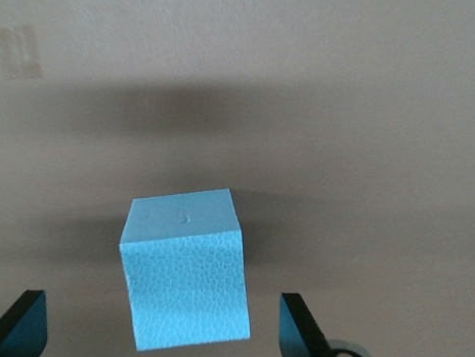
<question>Robot, how far are your fingertips from the blue block at pixel (180, 242)?</question>
<answer>3.6 cm</answer>
